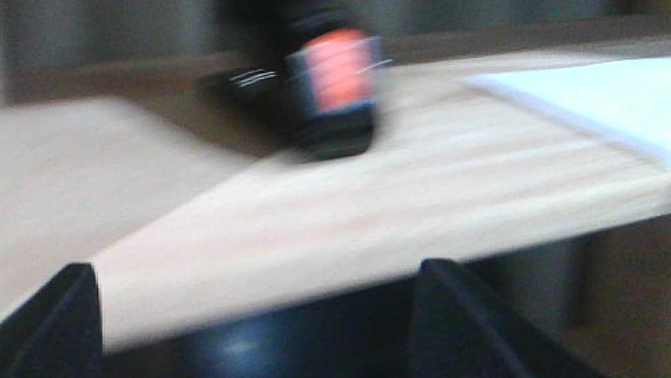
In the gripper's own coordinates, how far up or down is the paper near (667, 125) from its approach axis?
Down 4.1cm.
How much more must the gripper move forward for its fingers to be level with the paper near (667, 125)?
Approx. 19.1cm.
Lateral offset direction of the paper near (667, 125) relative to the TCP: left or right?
Right.
